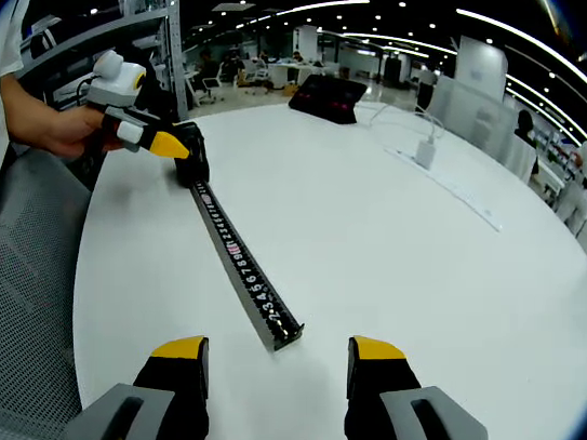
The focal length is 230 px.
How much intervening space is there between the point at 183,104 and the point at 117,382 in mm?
1199

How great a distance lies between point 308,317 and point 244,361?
0.200 feet

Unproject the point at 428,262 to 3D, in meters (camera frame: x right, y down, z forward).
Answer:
(0.147, 0.045, 0.215)

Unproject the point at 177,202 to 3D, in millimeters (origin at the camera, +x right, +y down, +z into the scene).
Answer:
(-149, -23, 270)

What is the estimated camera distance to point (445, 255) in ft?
0.729

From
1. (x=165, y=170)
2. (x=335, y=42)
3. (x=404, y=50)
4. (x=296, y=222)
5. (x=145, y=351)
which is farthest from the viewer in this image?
(x=335, y=42)

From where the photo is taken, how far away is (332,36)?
174.98 inches

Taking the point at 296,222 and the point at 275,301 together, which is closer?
the point at 275,301

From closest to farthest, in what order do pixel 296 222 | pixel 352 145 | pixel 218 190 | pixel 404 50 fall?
1. pixel 296 222
2. pixel 218 190
3. pixel 352 145
4. pixel 404 50

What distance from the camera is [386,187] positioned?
31.3 cm

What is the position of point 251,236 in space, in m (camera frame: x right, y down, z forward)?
(-0.043, 0.017, 0.231)

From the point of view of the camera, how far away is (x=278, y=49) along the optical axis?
4.634m

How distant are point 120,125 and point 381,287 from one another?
1.068ft

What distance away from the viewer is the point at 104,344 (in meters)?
0.124

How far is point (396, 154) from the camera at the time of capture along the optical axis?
407 millimetres

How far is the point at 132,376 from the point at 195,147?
286 mm

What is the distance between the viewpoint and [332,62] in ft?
15.827

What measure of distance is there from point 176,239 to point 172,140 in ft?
0.409

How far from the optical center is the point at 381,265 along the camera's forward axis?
0.211 meters

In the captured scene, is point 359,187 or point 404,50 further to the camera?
point 404,50

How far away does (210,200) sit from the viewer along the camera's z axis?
271 millimetres

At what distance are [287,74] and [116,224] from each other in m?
4.985

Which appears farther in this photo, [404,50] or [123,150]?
[404,50]
